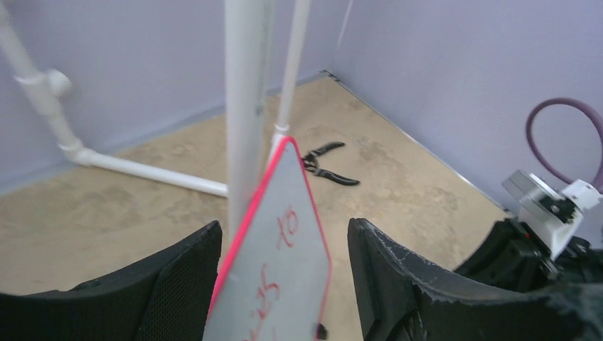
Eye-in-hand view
Estimate the distance that separates the surface at 52,101 and the surface at 472,62. Answer in cm. No need to be exact.
83 cm
Relative to the camera, is the surface at 530,39 nearer than the surface at 472,62?
Yep
Need the farther of the surface at 52,101 and the surface at 210,44 from the camera.
The surface at 210,44
Find the depth of the surface at 521,161. Answer in cm. No need to be exact.
72 cm
Say the depth of the surface at 480,257. Answer in cm. No need to be exact.
32 cm
Depth of the surface at 586,274 from the viewer? Answer in cm. No need to be exact.
29 cm
